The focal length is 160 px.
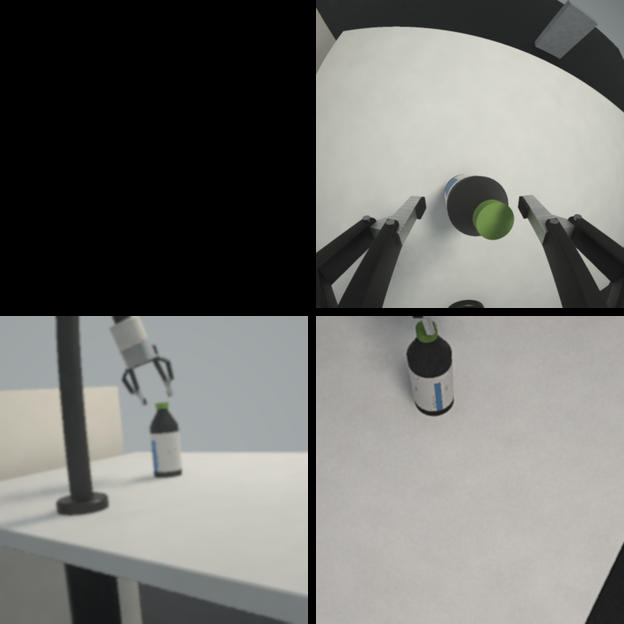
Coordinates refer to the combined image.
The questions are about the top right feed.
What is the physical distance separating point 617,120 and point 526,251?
0.580 meters

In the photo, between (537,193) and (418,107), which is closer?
(418,107)

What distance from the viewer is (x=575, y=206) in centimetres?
31.6

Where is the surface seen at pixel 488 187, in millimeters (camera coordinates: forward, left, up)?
(144, -17, -32)

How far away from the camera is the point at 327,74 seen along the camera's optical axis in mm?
237

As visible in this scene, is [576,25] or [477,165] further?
[576,25]

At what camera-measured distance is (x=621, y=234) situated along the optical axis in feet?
1.183

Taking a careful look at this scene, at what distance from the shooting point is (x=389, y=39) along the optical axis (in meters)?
0.277

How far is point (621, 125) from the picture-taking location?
1.341 ft

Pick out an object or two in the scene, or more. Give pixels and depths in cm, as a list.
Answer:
- bottle (487, 213): 10.6 cm

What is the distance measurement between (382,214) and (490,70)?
0.366 m

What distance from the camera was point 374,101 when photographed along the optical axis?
0.844ft

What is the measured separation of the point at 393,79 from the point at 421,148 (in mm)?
160

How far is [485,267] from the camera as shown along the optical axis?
0.261 metres

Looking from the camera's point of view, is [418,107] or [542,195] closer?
[418,107]

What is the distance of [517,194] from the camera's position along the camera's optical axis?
0.949 feet

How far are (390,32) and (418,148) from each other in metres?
0.324

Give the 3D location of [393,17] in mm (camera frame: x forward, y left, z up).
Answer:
(1257, 964, 1717)
